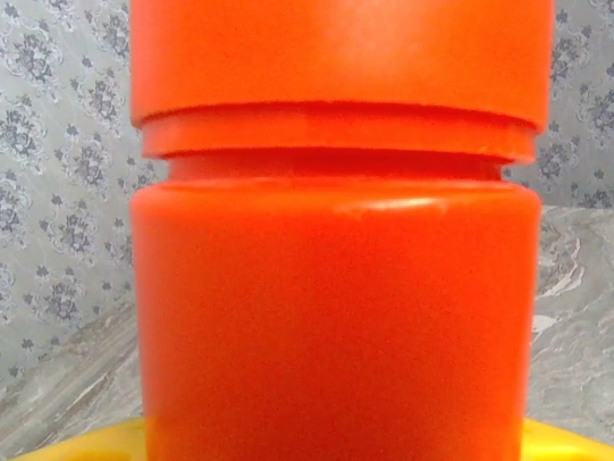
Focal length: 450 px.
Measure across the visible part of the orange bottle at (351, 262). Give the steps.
Real size ≈ 4.7 cm
Opposite edges: (135, 262), (535, 262)
Size in the image = 535 - 135 = 400 px
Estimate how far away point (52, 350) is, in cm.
52.7
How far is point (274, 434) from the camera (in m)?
0.048
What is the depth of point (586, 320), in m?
0.397
